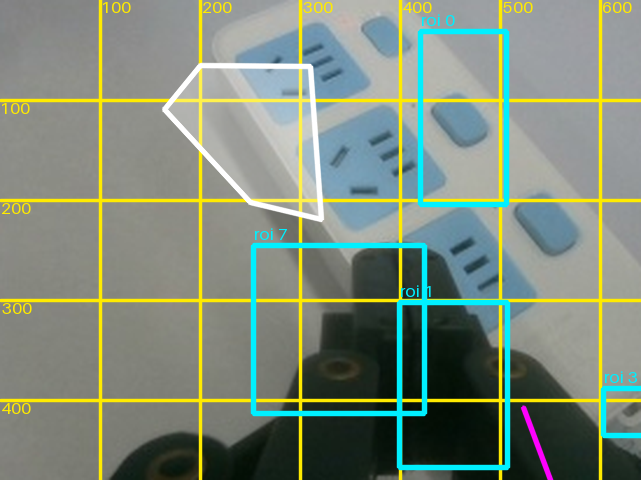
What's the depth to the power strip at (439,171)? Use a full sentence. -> By my estimate, the power strip at (439,171) is 0.150 meters from the camera.
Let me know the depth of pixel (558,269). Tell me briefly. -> The depth at pixel (558,269) is 0.136 meters.
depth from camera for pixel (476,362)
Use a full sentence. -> The estimated depth of pixel (476,362) from the camera is 0.073 meters.
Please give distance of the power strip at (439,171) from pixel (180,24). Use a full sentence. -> The direct distance between the power strip at (439,171) and pixel (180,24) works out to 0.134 meters.
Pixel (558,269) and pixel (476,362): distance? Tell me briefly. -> The 3D distance between pixel (558,269) and pixel (476,362) comes to 0.077 meters.
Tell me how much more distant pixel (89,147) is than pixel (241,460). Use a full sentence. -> The distance from the camera to pixel (89,147) minus the distance to pixel (241,460) comes out to 0.129 meters.
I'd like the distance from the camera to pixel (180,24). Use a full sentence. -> The estimated depth of pixel (180,24) from the camera is 0.217 meters.
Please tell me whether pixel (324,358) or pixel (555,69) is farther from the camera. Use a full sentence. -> Comparing how far pixel (324,358) and pixel (555,69) are from the camera, the farther is pixel (555,69).
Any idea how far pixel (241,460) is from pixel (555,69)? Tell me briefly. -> Between pixel (241,460) and pixel (555,69), the distance is 0.204 meters.
